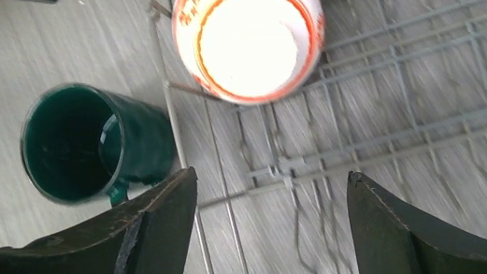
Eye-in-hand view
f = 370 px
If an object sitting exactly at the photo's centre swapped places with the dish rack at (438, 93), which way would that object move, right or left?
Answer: right
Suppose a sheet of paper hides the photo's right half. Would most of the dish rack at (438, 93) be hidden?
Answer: yes
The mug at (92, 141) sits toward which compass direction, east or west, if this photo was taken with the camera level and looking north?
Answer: west
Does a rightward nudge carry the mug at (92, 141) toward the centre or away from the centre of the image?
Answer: toward the centre
